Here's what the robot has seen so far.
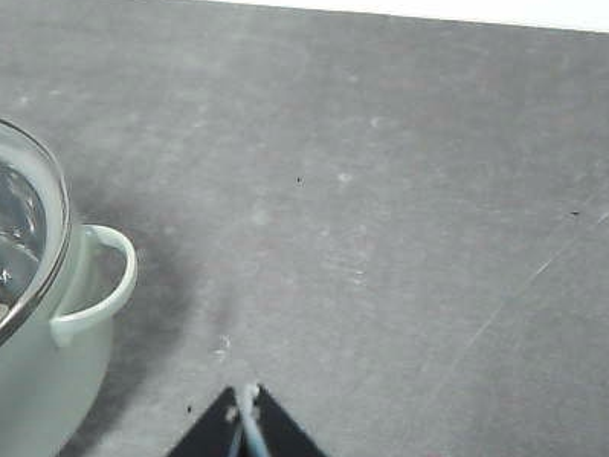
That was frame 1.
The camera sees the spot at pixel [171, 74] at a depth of 70.5 cm.
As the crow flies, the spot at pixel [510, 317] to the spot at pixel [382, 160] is 18.5 cm.
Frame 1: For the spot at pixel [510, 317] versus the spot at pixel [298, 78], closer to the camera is the spot at pixel [510, 317].
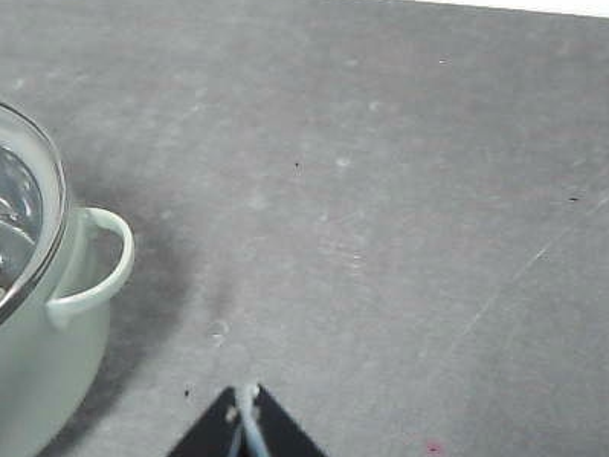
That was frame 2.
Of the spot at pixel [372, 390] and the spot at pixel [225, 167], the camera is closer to the spot at pixel [372, 390].
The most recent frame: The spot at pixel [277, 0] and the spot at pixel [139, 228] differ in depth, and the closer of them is the spot at pixel [139, 228].
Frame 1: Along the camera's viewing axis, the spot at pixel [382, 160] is 61.7 cm out.
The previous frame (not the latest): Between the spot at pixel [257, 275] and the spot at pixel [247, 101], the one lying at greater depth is the spot at pixel [247, 101].
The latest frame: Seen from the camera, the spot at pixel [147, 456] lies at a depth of 41.0 cm.
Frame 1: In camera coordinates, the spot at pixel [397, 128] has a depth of 64.8 cm.
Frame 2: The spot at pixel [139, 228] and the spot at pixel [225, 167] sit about 9.7 cm from each other.
